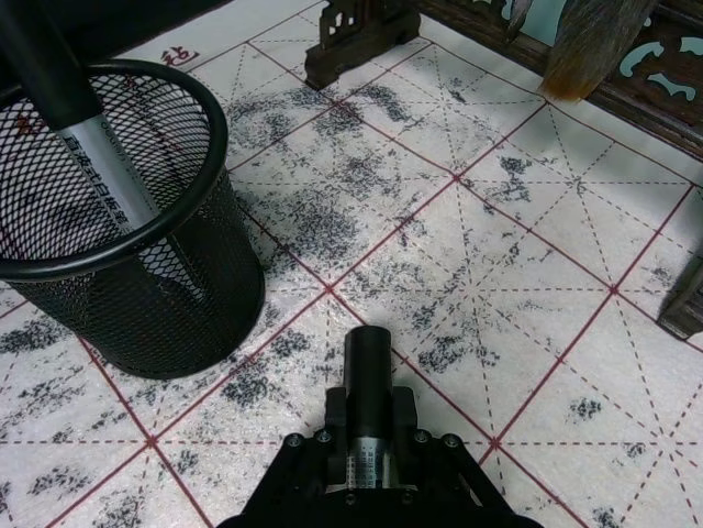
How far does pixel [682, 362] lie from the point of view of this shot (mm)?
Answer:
It's about 192 mm away.
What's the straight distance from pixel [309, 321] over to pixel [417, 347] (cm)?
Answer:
It's about 5.1 cm.
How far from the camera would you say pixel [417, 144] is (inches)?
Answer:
The depth is 10.4 in.
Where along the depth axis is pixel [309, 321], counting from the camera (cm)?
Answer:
Estimated at 20.3 cm.
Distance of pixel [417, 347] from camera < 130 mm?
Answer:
no
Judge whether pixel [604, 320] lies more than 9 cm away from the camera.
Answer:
yes
